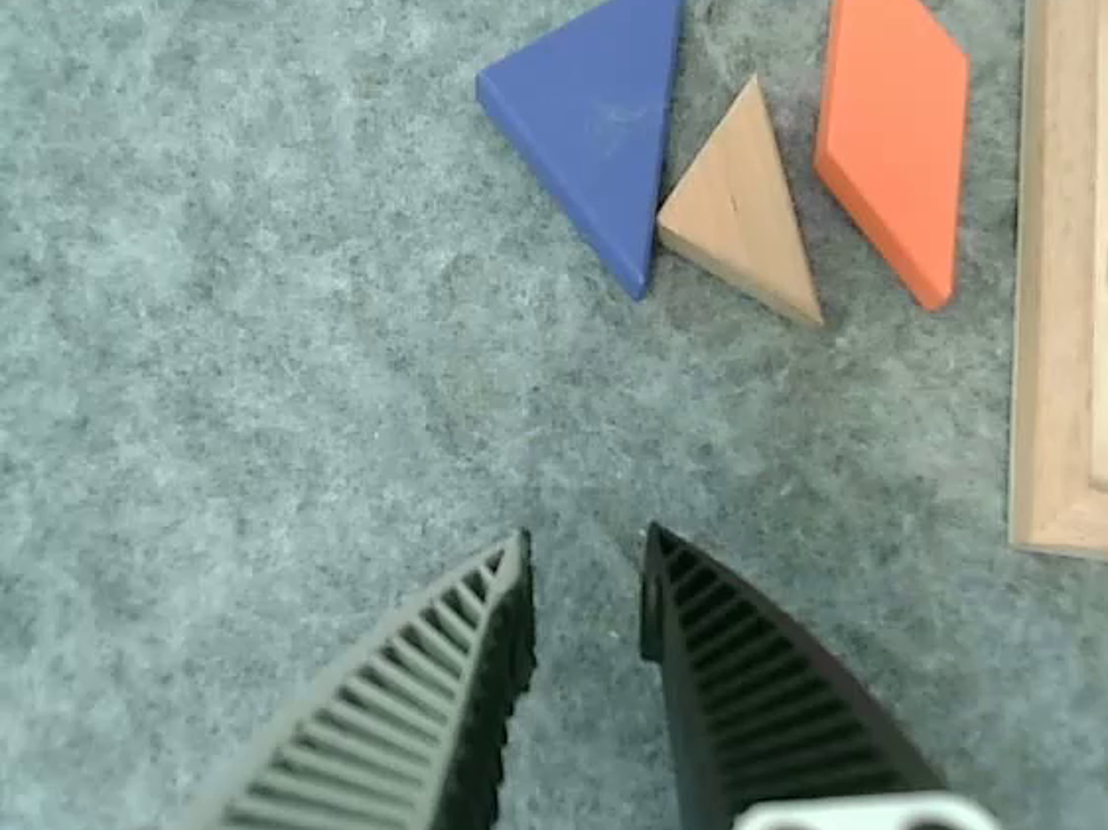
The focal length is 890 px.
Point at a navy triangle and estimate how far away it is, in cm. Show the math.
Position in the image: (594, 111)
Opposite edges: (487, 116), (665, 137)
Apparent span = sqrt((665 - 487)^2 + (137 - 116)^2) = 179 px
Actual span: about 3.2 cm
Depth = focal length * actual span / apparent span = 890 * 3.2 / 179 = 15.9 cm
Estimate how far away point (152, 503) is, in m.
0.151
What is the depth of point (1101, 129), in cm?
16.8
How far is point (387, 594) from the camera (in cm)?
14.8
